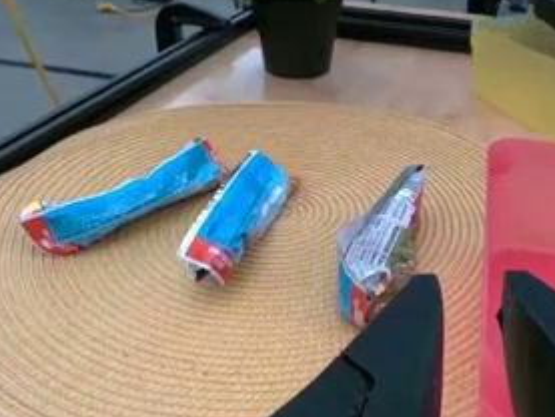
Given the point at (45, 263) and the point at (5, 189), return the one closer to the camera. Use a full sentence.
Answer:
Of the point at (45, 263) and the point at (5, 189), the lower depth value goes to the point at (45, 263).
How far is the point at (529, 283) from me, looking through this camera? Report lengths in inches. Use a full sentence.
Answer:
The camera is separated from the point at (529, 283) by 3.7 inches.
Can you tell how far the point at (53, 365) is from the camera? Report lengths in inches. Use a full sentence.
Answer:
From where the picture was taken, the point at (53, 365) is about 12.2 inches away.
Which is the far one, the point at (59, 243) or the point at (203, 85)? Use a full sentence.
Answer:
Of the pair the point at (59, 243) and the point at (203, 85), the one farther out is the point at (203, 85).
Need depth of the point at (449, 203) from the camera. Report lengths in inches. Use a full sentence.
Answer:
In camera coordinates, the point at (449, 203) has a depth of 16.3 inches.
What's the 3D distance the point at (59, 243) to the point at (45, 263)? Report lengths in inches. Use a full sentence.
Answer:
The real-world distance between the point at (59, 243) and the point at (45, 263) is approximately 0.5 inches.
